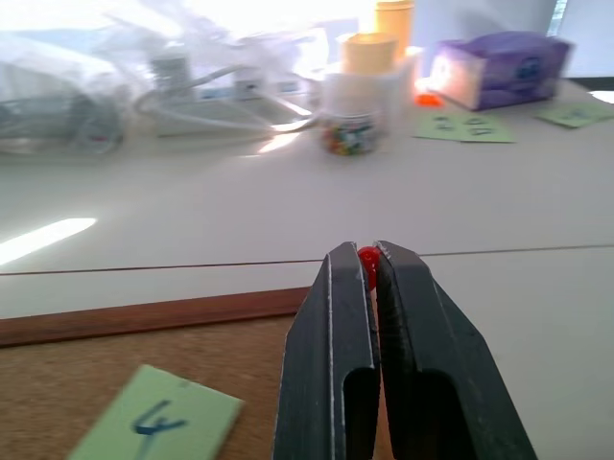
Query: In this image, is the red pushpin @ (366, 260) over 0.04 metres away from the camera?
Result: yes
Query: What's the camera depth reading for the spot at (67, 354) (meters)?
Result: The depth is 0.181 metres.
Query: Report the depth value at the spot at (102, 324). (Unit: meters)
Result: The camera is 0.194 metres from the spot at (102, 324).
